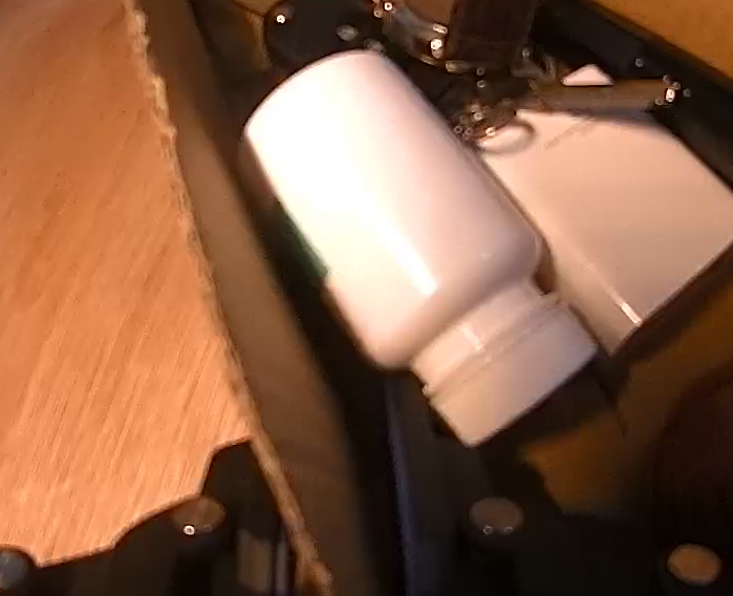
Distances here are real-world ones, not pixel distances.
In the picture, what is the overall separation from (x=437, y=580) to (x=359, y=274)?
0.057m

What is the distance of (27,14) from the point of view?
8.94 inches

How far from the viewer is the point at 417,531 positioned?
3.16 inches

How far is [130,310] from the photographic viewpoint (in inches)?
6.28

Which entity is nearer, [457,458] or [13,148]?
[457,458]

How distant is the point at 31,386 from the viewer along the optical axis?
0.155 metres

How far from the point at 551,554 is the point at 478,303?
0.165ft

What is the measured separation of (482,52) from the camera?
5.45 inches

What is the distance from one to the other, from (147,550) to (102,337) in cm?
9.6

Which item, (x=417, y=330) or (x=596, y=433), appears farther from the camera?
(x=596, y=433)

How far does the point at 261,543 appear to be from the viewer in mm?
79

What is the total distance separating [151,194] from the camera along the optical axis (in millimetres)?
175

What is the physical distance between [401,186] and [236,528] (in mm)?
65

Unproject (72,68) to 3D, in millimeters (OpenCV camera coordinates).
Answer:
(-107, -82, 207)

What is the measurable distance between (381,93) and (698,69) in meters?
0.076

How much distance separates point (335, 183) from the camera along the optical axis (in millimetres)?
116

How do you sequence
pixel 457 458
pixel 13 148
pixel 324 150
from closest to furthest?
1. pixel 457 458
2. pixel 324 150
3. pixel 13 148

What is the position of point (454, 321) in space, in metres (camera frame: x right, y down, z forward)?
(0.015, 0.004, 0.113)

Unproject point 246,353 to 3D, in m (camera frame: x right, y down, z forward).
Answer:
(-0.016, 0.008, 0.087)

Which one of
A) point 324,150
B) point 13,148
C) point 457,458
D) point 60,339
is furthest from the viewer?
point 13,148

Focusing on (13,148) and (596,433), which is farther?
(13,148)

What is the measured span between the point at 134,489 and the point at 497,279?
0.313 ft

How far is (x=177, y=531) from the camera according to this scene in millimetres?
77
